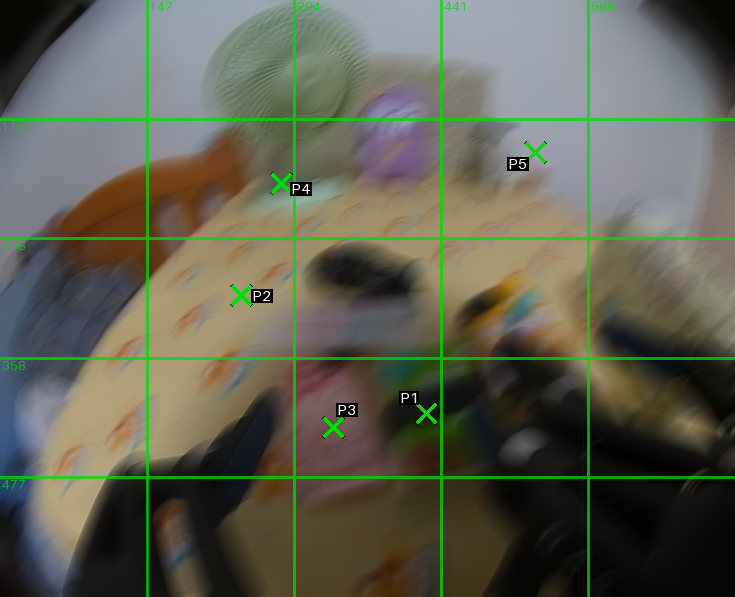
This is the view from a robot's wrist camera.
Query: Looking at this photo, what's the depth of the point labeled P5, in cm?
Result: 51.9
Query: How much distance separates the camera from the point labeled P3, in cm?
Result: 13.4
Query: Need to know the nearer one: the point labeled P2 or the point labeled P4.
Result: point labeled P2
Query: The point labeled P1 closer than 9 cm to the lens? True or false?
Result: false
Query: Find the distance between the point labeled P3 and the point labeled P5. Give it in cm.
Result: 74.2
